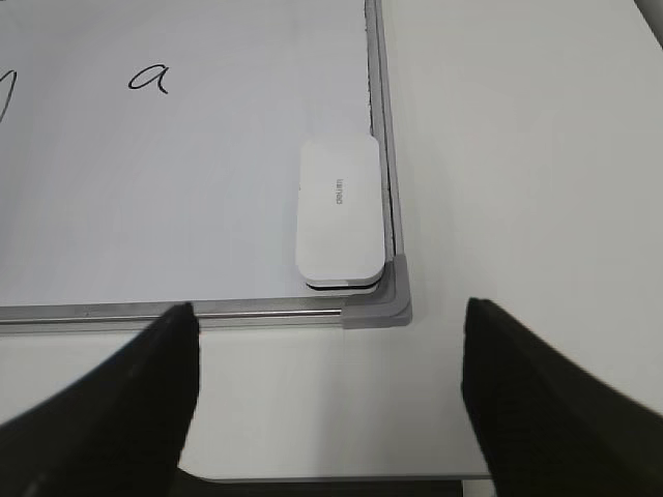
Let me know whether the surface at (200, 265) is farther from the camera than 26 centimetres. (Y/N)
Y
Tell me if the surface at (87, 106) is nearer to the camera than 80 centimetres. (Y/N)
Y
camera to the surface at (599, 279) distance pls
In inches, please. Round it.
Approximately 14 inches.
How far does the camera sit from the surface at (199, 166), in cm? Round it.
Roughly 44 centimetres from the viewpoint.
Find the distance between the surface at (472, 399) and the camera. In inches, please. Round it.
4 inches, roughly.
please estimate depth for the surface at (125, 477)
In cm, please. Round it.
8 centimetres or so.
